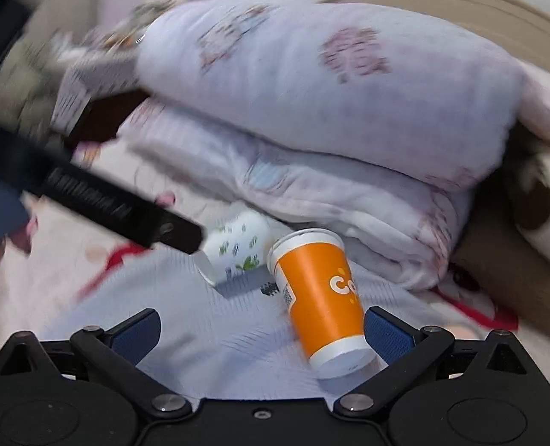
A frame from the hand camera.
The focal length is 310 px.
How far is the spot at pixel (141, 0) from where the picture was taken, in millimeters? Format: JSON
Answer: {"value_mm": 1472}
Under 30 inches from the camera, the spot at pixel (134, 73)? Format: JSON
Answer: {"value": false}
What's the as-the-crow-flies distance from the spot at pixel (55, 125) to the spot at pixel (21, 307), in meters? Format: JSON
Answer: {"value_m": 0.90}
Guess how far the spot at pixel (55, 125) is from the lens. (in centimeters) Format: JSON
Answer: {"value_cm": 91}
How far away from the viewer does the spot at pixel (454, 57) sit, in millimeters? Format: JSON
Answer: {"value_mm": 267}
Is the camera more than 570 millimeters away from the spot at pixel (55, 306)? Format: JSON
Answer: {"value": false}
